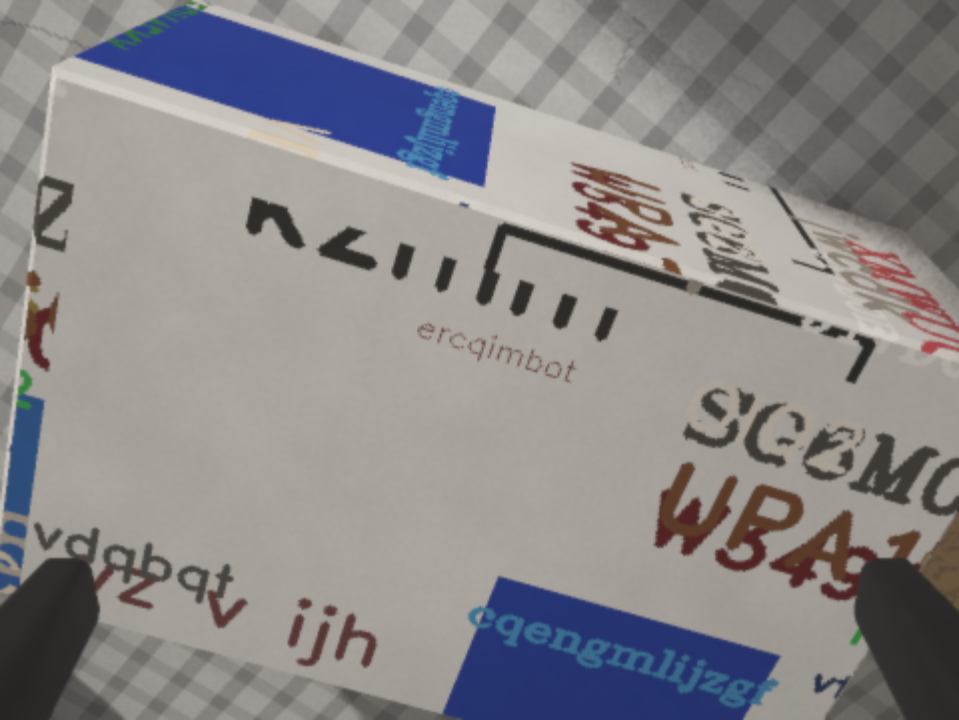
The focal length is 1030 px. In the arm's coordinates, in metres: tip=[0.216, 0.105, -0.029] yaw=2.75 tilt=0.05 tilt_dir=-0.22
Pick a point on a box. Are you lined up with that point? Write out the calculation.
Box: at (470, 391)
Where the gripper would land: (483, 497)
Offset right in the image ≈ -0.002 m
Offset up in the image ≈ 0.014 m
Image right, in the arm's axes = (cos(yaw), sin(yaw)) = (cos(2.75), sin(2.75)) = (-0.924, 0.382)
Image up, in the arm's axes = (-sin(yaw), cos(yaw)) = (-0.382, -0.924)
Move = offset right * image right + offset up * image up = -0.002 * (-0.924, 0.382) + 0.014 * (-0.382, -0.924) = (-0.004, -0.014) m
Target = tip + move = (0.216, 0.105) + (-0.004, -0.014) = (0.212, 0.091) m
Length of the move = sqrt((-0.004)^2 + (-0.014)^2) = 0.015 m
Lined up (within 0.02 m)? 0.015 < 0.02, so yes
